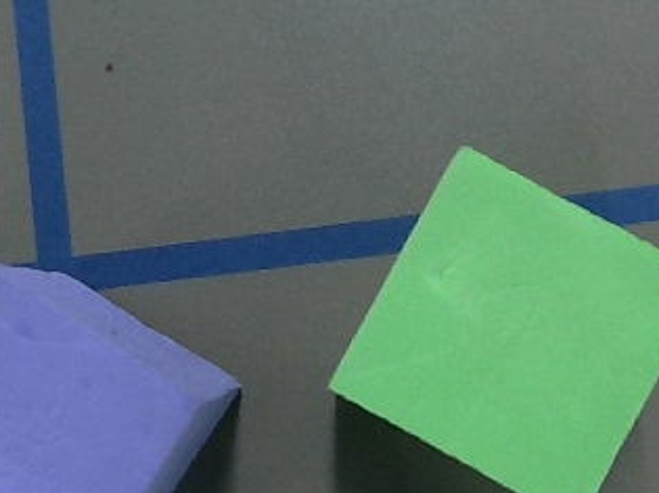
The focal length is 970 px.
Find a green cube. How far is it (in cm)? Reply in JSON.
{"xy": [517, 335], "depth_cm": 20.3}
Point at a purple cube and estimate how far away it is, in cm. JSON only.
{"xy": [42, 431], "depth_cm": 21.0}
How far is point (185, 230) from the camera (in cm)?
26.8
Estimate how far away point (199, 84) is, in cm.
27.0
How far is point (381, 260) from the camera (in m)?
0.27
